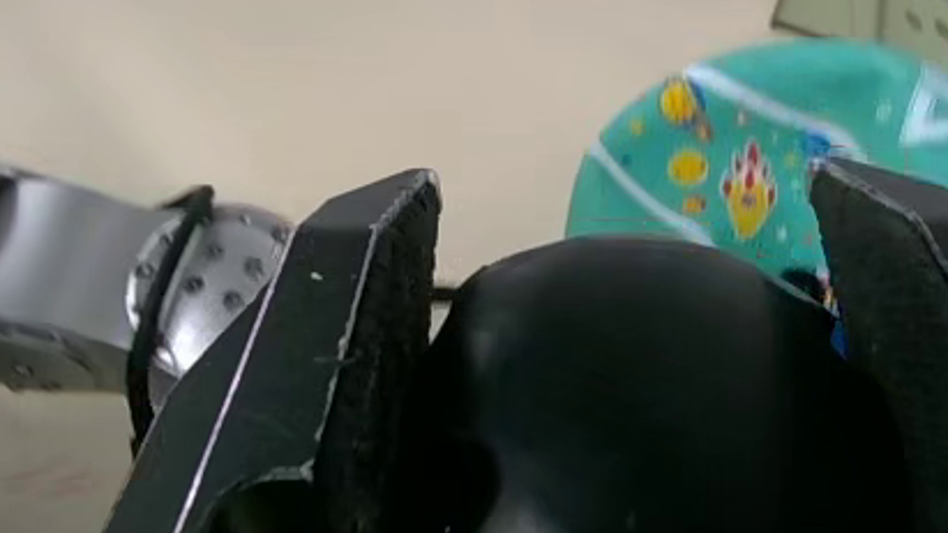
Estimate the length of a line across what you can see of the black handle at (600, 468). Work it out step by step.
Real size ≈ 4.2 cm
Edge pixels: (404, 468), (903, 468)
Size in the image = 903 - 404 = 499 px
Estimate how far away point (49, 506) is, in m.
0.314
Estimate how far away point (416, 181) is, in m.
0.093
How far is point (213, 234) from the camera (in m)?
0.276
